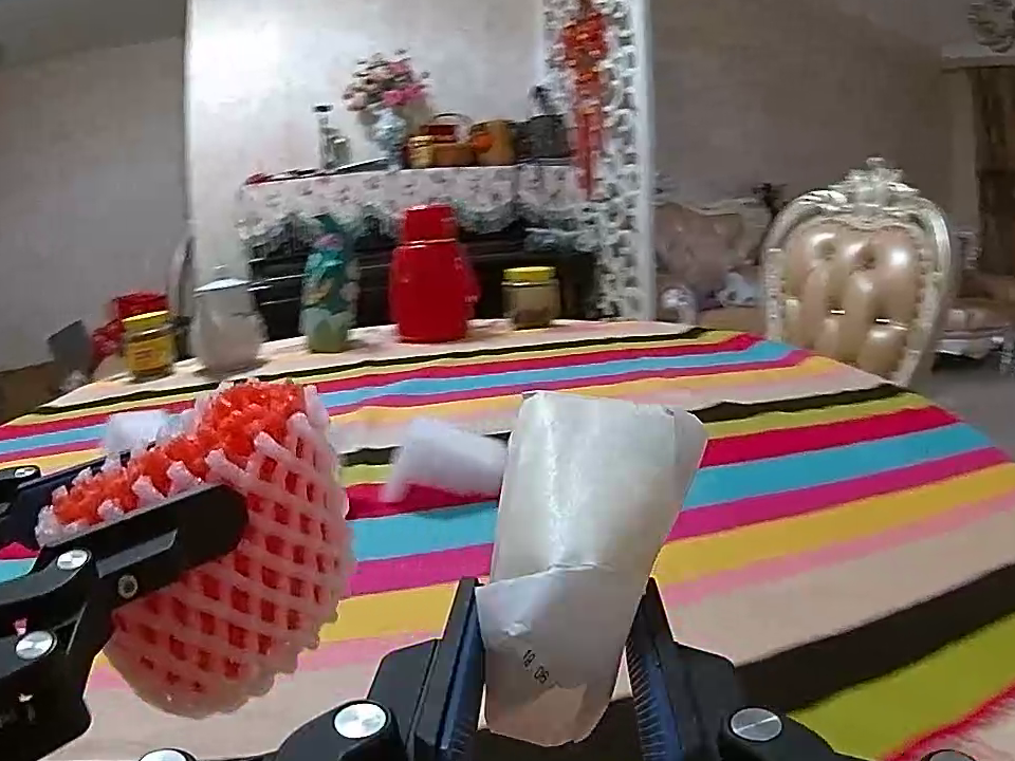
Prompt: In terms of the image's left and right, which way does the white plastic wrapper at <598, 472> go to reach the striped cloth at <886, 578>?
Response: right

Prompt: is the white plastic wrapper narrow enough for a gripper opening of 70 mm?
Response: yes

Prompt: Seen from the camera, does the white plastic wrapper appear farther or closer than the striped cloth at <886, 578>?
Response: closer

